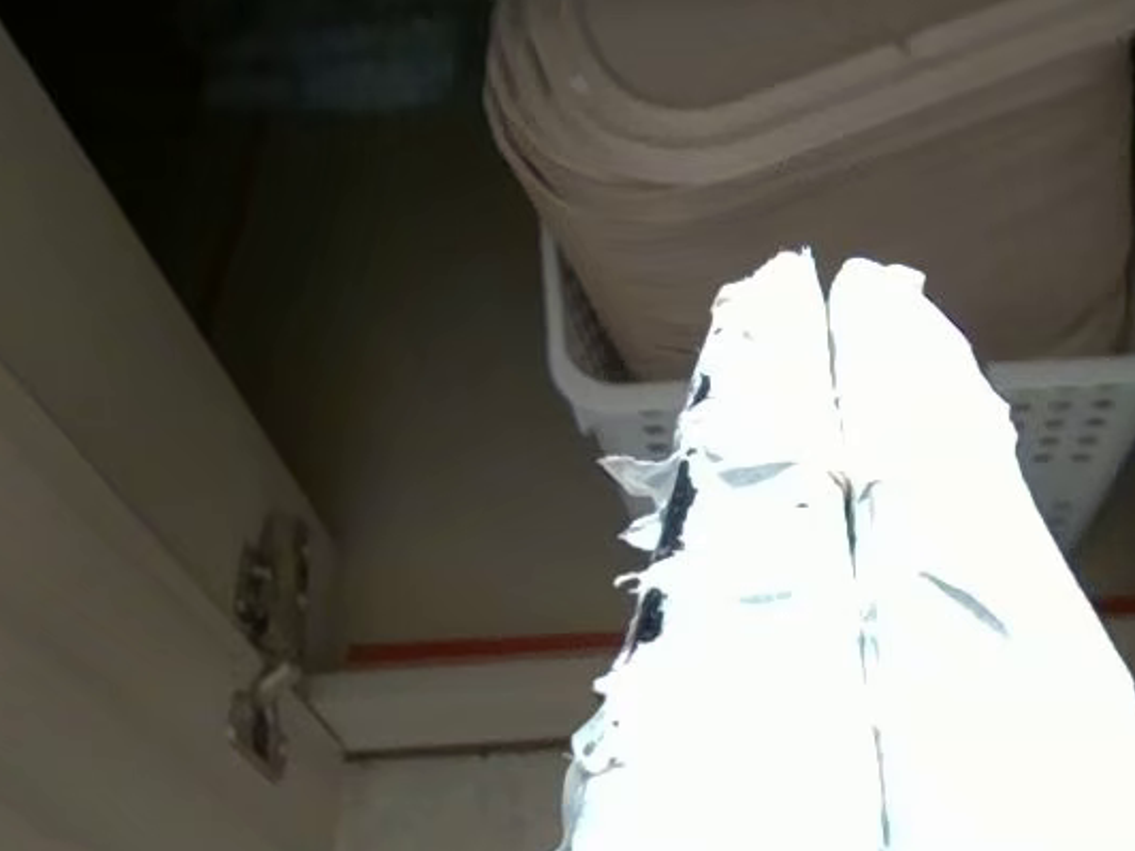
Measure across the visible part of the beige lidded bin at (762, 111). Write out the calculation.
Physical size ≈ 23.4 cm
Endpoints: (494, 125), (1131, 92)
Size in the image = sqrt((1131 - 494)^2 + (125 - 92)^2) = 638 px
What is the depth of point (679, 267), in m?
0.503
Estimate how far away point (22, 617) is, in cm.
41.8
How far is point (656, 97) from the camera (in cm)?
45.6
